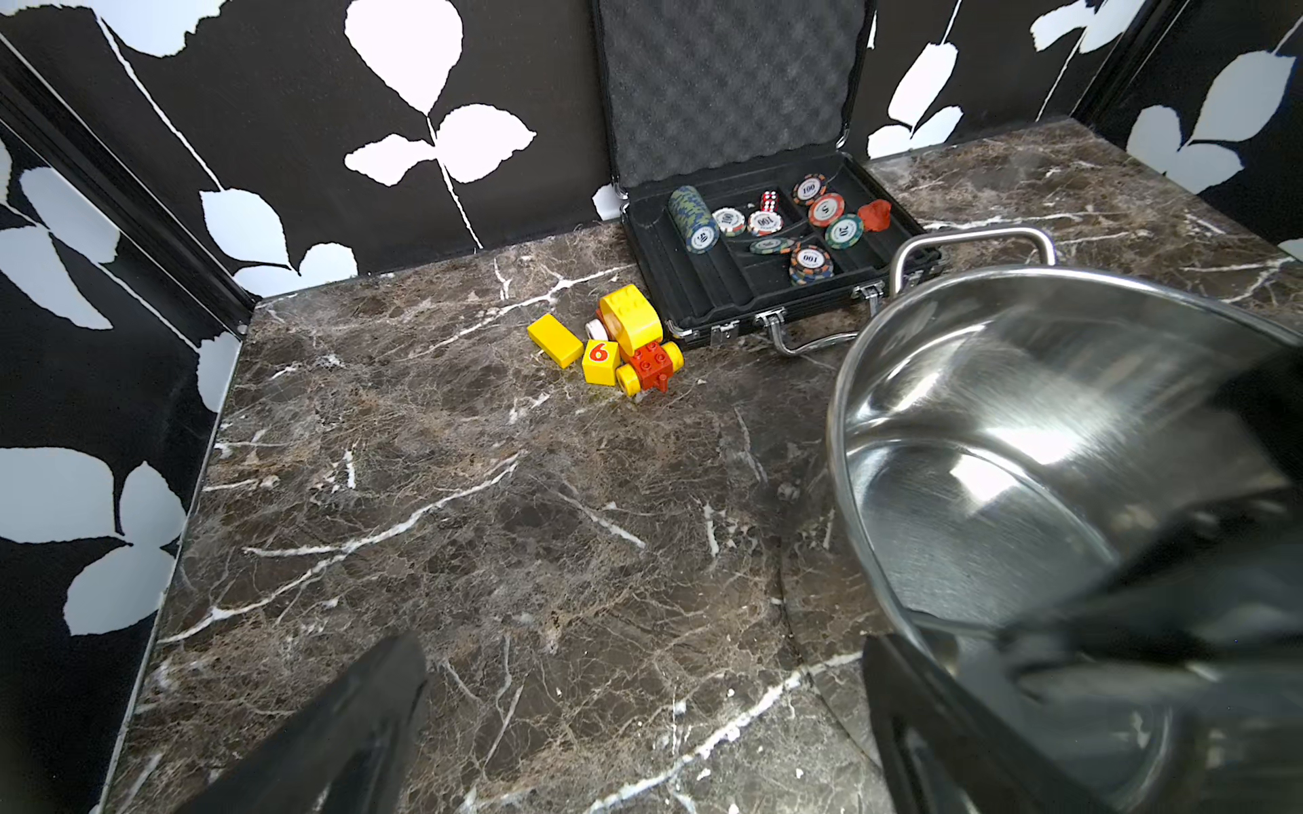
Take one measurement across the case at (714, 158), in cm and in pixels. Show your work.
Actual span ~ 29.7 cm
Opposite edges: (615, 180), (847, 130)
Span in pixels = sqrt((847 - 615)**2 + (180 - 130)**2) = 237 px
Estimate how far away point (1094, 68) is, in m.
0.643
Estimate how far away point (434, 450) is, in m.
0.415
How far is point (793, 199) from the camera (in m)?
0.566
